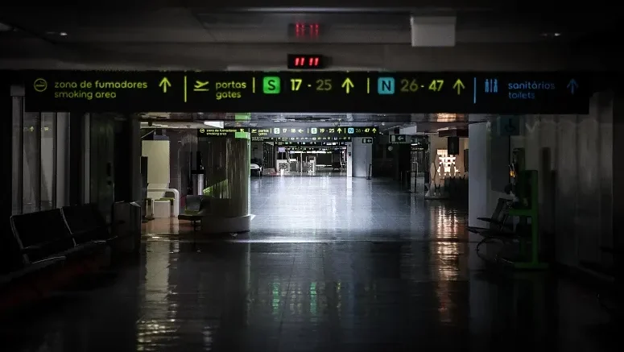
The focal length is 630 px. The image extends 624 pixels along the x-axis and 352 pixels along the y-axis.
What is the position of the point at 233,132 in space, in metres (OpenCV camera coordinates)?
(-3.15, -1.74, 25.25)

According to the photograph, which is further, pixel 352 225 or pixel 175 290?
pixel 352 225

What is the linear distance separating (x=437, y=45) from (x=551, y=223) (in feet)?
16.0

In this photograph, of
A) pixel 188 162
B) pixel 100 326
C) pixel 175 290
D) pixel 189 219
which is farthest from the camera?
pixel 188 162

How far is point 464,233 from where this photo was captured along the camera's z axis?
15.4 m

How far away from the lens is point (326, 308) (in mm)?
7570

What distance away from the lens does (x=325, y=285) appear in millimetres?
8992

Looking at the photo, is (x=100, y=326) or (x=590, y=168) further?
(x=590, y=168)

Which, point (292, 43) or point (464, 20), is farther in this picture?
point (292, 43)

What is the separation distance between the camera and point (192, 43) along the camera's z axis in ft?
31.7

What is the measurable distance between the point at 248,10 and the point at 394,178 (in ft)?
157

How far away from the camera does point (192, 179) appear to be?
25891 millimetres

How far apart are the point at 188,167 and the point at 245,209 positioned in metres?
11.0

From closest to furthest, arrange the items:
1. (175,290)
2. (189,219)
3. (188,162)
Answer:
(175,290) < (189,219) < (188,162)

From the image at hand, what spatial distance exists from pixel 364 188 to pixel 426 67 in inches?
1071

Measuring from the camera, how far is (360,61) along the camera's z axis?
9.75 m

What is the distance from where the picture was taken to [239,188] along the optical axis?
50.4ft

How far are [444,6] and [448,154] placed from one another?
18.7 metres

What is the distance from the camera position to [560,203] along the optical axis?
35.1ft

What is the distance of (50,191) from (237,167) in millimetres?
4497

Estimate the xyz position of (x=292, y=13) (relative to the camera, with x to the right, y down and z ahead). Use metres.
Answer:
(-0.23, -1.91, 7.43)

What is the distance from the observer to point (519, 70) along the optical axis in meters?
9.56

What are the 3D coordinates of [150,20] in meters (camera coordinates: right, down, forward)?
(-2.01, -1.94, 7.91)
